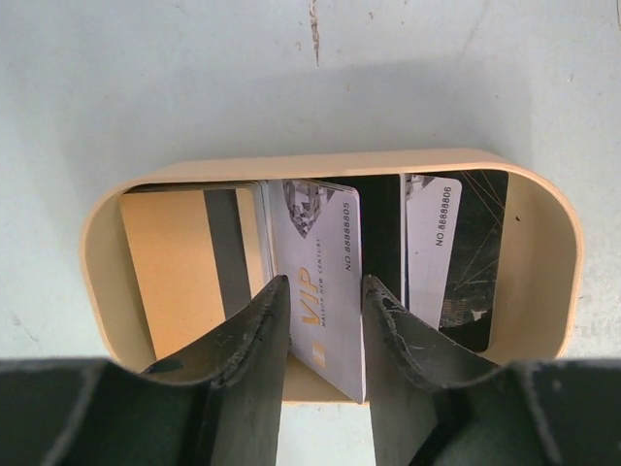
<question>If the image were rotated a full 360 degrees, which side would the tan tray @ (542, 240) be on, right or left?</question>
<answer>right</answer>
<question>If the tan tray @ (542, 240) were knocked straight sideways toward the farther of the photo's left and right edges, which edge would it head for, right or left?</question>
<answer>left</answer>
